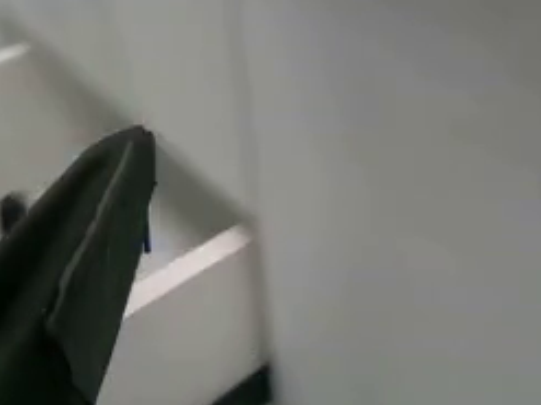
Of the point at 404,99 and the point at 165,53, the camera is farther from the point at 165,53.
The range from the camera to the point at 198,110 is 15in.
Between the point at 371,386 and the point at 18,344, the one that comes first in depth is the point at 18,344.
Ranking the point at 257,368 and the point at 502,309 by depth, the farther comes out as the point at 257,368.
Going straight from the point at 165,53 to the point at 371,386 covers 8in.
